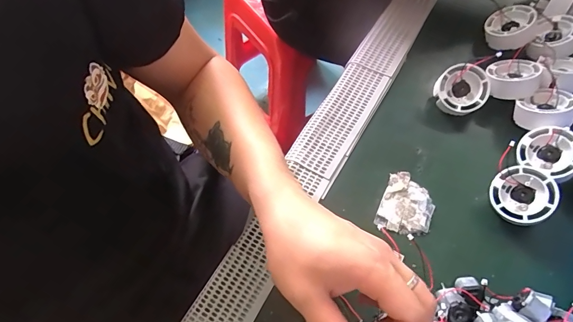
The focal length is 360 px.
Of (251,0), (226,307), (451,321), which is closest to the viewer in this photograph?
(451,321)

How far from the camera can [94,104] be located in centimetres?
25.5

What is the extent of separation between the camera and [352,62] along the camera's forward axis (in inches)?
18.12

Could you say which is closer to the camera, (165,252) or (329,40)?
(165,252)

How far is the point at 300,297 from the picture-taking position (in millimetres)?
227

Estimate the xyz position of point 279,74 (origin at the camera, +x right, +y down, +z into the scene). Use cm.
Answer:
(-1.9, -22.3, 91.8)

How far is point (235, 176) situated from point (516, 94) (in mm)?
321

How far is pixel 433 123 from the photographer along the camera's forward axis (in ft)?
1.373

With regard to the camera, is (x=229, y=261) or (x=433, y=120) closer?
(x=229, y=261)

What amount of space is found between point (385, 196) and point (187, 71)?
248 mm

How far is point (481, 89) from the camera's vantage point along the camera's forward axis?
397 millimetres

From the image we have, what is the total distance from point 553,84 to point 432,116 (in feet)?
0.421

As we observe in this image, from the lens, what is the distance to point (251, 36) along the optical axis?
3.001 ft

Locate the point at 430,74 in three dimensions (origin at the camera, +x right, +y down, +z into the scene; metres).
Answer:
(0.193, -0.116, 0.476)

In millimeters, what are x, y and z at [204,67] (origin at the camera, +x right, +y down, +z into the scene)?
(-86, -99, 376)

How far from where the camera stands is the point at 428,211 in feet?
1.185

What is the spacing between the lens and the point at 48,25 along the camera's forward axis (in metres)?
0.313

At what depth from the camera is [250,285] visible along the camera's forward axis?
34.3 cm

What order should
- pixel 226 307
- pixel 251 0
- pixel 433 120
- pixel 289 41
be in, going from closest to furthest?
pixel 226 307, pixel 433 120, pixel 289 41, pixel 251 0

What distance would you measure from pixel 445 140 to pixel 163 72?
0.317 metres

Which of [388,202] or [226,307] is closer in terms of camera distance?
[226,307]

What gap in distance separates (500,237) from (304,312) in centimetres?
24.1

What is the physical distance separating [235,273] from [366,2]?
0.495 metres
